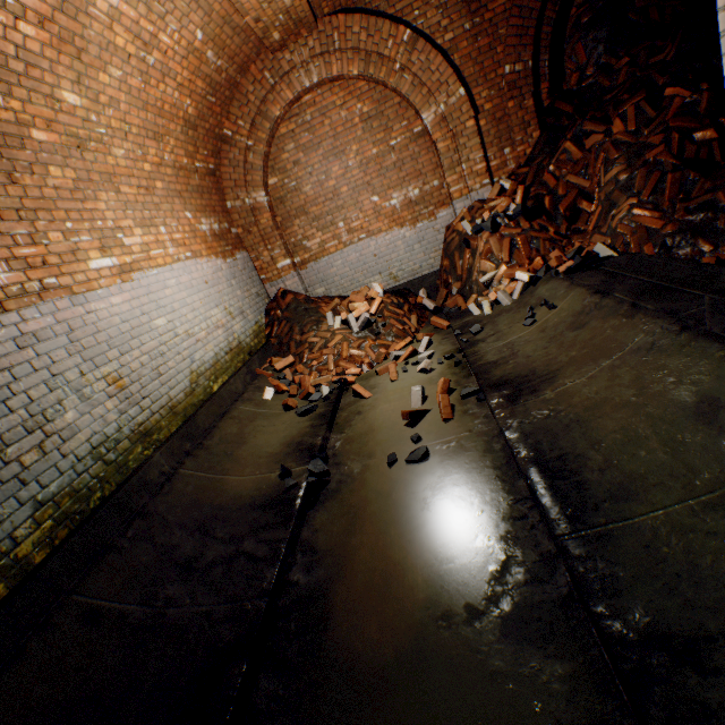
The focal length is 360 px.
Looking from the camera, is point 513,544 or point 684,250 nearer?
point 513,544

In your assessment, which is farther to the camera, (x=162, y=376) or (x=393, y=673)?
(x=162, y=376)

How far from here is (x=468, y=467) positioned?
270cm

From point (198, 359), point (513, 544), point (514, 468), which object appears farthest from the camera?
point (198, 359)

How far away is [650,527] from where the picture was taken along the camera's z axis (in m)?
1.66

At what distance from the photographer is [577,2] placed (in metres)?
5.51

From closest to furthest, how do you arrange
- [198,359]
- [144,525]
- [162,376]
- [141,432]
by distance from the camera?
[144,525] → [141,432] → [162,376] → [198,359]

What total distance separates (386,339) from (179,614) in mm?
4311

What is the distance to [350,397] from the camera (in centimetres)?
470

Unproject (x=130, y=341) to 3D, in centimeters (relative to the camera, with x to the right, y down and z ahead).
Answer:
(-235, -21, 368)

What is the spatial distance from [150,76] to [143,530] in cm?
489

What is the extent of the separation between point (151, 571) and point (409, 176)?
6.73 metres

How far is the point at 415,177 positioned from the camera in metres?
6.59

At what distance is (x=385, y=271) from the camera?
726cm

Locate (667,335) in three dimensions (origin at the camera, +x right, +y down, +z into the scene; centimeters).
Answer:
(205, -18, 243)

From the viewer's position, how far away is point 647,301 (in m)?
2.89

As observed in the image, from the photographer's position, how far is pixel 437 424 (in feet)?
11.0

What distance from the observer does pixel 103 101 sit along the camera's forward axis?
373 centimetres

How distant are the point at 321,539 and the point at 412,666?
109 cm

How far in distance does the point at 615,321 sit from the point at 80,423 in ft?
14.5

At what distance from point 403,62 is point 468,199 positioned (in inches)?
90.2

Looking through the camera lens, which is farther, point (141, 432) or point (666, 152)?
point (666, 152)

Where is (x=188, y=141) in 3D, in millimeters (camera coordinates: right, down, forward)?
(-2541, -3236, 5297)
